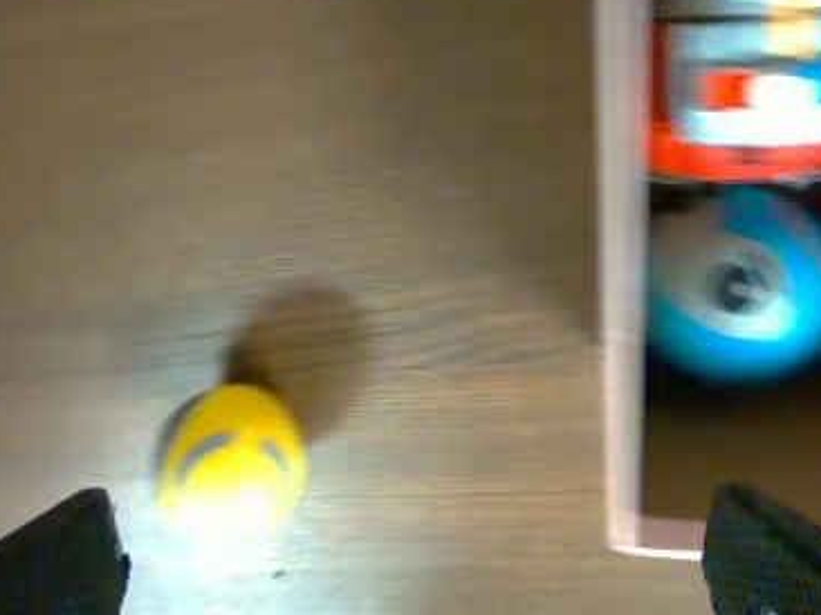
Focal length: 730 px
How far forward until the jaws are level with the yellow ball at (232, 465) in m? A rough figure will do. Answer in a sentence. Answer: Counting only the direction the gripper points, the yellow ball at (232, 465) is ahead of the jaw tips by 0.14 metres.
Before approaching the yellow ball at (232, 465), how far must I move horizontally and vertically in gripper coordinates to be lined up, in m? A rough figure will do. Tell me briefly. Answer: Move 0.07 metres to the left and 0.11 metres down.
